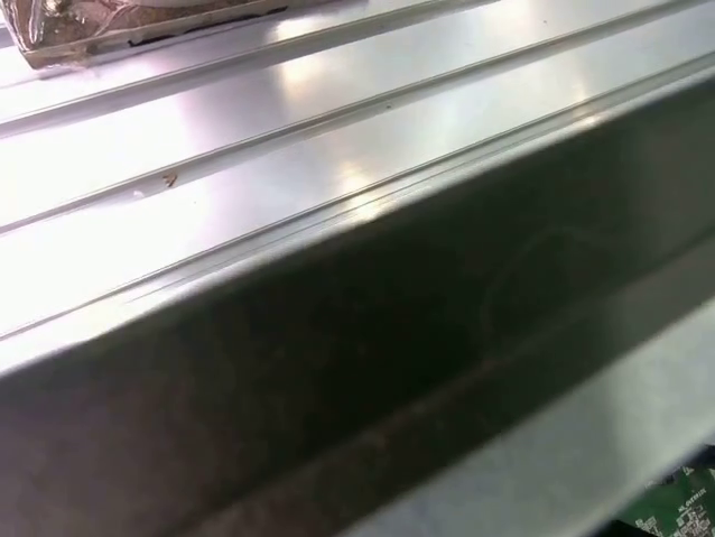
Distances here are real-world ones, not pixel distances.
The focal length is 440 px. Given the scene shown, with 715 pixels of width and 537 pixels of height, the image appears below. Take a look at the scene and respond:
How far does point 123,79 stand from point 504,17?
0.633 ft

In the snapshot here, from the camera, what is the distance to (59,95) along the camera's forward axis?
7.06 inches

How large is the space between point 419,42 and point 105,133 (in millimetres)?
154

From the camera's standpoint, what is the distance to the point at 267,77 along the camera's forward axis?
204 mm

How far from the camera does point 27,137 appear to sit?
17.4cm

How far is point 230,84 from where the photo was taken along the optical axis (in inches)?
7.86

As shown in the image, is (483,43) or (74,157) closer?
(74,157)

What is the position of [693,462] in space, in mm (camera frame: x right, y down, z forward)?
(155, 90, 202)

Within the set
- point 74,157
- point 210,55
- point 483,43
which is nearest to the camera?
point 74,157

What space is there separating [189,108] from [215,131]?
15mm

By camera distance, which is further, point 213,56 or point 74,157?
point 213,56

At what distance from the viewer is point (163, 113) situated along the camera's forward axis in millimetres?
190

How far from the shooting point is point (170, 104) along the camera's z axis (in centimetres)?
19.1

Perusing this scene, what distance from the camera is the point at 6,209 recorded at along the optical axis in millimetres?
169

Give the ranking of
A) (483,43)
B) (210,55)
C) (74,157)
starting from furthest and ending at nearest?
(483,43) > (210,55) > (74,157)

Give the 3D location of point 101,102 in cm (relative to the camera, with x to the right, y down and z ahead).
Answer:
(-10.7, -6.9, 18.3)

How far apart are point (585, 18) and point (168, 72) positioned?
22.8cm

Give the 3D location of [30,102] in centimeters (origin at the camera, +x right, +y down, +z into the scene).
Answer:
(-13.0, -6.6, 17.6)

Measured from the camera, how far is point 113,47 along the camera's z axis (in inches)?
7.44

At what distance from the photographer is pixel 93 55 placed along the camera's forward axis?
186 millimetres

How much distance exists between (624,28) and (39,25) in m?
0.297

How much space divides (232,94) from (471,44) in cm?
12.6
